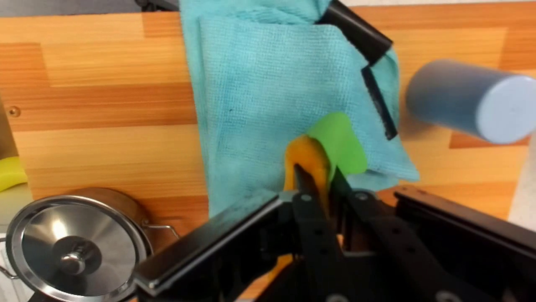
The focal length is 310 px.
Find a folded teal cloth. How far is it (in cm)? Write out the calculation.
Location: (268, 83)
Opposite edges: (196, 108), (364, 84)
Size in pixels = √((364 - 196)² + (108 - 84)²) = 170 px
Actual size ≈ 11.8 cm
Distance = focal length × actual size / size in pixels = 310 × 11.8 / 170 = 21.5 cm
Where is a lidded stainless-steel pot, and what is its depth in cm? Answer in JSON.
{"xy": [83, 234], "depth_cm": 21.8}
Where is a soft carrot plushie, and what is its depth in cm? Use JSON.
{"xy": [308, 149], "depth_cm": 16.2}
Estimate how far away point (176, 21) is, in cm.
20.3
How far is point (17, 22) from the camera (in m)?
0.201
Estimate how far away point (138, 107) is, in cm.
22.1
